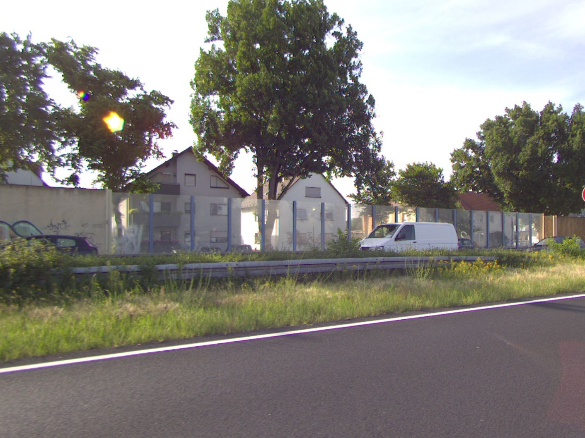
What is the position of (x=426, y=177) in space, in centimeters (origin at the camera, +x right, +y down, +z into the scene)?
(1101, -326, 3285)

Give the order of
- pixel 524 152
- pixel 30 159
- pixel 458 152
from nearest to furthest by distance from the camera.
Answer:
pixel 30 159 < pixel 524 152 < pixel 458 152

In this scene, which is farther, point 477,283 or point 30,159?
point 30,159

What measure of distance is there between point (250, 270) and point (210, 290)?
1656mm

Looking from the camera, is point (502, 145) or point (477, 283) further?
point (502, 145)

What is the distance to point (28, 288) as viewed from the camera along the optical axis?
6900 millimetres

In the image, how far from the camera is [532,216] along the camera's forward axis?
1625 inches

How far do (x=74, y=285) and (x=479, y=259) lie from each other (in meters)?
10.7

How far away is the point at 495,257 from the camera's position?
41.3ft

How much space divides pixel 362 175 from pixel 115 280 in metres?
27.7

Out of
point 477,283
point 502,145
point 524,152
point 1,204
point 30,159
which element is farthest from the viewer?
point 502,145

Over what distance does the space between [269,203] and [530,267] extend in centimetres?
1470

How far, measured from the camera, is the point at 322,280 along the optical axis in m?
9.22

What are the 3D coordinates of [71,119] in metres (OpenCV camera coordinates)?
(-10.18, -4.42, 19.79)

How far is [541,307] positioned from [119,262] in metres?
7.98

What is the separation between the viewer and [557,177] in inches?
1481

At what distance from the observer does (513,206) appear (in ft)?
134

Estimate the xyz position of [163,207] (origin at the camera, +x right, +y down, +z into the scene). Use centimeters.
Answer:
(-1221, -102, 3981)

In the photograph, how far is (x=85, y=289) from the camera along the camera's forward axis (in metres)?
7.31

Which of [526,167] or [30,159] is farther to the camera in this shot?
[526,167]

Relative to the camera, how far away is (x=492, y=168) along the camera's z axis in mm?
37905

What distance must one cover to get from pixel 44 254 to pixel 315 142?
21.9 meters

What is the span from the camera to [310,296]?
7394 mm
